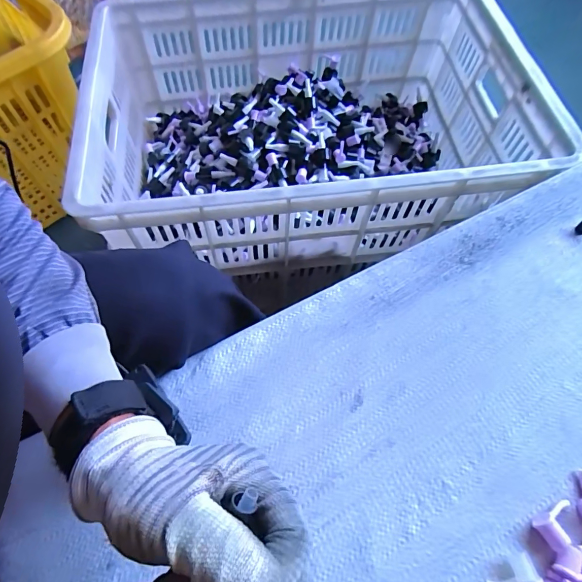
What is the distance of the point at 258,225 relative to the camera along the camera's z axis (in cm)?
57.8

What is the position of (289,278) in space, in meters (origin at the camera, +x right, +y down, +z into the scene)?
(-0.006, -0.025, 0.751)

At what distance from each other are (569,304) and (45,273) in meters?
0.475

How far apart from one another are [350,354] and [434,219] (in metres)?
0.325

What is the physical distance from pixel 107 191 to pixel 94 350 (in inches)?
15.47

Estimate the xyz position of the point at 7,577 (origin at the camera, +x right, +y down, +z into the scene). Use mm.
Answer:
(-219, 221, 299)

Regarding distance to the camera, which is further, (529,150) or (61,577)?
(529,150)

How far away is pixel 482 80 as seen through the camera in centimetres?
71.3

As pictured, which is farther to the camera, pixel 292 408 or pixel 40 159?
pixel 40 159

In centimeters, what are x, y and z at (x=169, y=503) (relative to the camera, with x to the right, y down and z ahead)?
(-5.4, 9.4, 17.5)

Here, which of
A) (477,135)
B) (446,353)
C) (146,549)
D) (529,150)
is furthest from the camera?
(477,135)

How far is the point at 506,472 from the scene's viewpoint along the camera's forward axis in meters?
0.348

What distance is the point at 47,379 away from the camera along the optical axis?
0.772 ft

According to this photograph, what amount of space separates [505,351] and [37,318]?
39.5 cm

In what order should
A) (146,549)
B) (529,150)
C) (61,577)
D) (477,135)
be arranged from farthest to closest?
(477,135), (529,150), (61,577), (146,549)

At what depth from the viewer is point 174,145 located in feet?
2.596

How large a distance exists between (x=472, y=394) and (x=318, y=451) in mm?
149

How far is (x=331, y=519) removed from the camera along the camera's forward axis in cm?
32.6

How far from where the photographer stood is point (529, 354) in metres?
0.392

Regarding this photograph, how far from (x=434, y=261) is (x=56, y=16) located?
74.4 centimetres

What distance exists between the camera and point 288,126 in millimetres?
682

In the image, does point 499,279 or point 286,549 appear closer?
point 286,549

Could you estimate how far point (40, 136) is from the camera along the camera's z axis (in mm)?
750
